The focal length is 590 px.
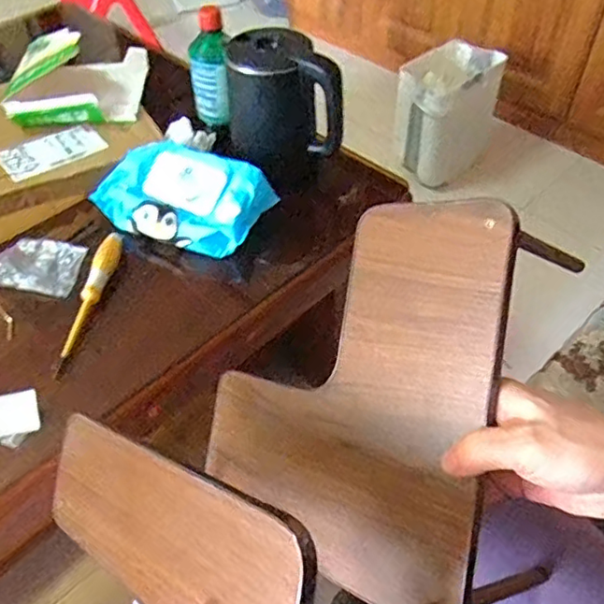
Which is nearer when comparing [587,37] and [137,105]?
[137,105]

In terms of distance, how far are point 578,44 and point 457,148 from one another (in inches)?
16.77

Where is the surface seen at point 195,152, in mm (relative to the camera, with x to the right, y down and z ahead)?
(-137, -192, 757)

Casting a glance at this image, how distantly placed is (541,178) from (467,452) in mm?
1403

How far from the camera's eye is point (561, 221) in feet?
5.171

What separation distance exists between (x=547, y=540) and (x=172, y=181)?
0.570 metres

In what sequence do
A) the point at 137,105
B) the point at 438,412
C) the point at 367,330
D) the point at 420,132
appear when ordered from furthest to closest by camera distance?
the point at 420,132
the point at 137,105
the point at 367,330
the point at 438,412

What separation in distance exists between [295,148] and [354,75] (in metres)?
1.205

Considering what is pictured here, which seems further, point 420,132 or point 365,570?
point 420,132

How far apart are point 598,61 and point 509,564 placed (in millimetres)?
1382

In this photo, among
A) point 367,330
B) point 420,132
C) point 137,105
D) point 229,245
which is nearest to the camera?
point 367,330

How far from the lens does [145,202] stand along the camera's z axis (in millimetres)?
737

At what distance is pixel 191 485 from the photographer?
324 millimetres

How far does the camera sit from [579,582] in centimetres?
43.8

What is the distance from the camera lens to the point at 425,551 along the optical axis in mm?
368

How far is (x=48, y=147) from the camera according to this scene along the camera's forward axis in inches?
32.48

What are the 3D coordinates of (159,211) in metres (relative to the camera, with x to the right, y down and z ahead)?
(-0.176, -0.111, 0.724)

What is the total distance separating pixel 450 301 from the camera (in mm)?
380

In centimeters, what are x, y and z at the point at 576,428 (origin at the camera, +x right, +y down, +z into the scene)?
(15.2, 7.0, 32.5)

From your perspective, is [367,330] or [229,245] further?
[229,245]

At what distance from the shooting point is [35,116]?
0.830 m

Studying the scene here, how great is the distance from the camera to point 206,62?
81.4 cm

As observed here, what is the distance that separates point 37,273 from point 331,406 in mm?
445
